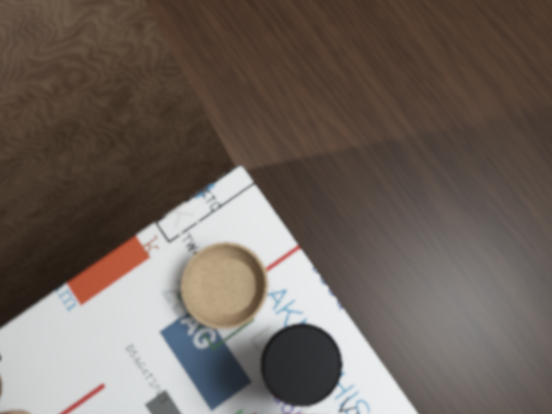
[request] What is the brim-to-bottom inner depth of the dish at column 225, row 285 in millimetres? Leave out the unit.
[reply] 23
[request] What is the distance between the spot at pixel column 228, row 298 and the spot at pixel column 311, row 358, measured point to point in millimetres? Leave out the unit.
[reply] 151
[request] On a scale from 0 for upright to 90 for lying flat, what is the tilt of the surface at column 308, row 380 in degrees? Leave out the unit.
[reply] 90
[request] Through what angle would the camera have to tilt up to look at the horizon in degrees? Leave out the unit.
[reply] 80
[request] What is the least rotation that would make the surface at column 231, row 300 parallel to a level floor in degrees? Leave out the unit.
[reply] 0
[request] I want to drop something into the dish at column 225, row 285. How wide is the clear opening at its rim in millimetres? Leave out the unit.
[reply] 82
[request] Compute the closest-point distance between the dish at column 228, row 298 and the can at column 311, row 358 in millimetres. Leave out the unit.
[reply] 29
